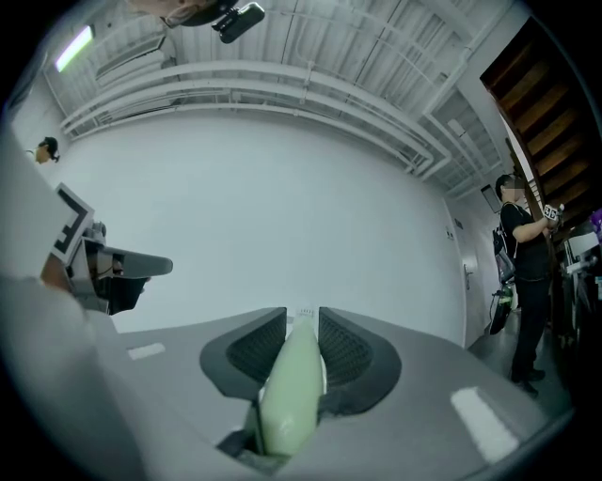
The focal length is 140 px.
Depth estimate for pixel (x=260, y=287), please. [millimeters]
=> 629 millimeters
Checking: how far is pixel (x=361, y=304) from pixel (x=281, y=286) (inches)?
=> 18.2 inches
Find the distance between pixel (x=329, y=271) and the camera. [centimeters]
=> 74.7 centimeters
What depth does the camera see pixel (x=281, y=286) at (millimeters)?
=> 659 millimeters
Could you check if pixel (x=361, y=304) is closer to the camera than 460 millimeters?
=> Nope
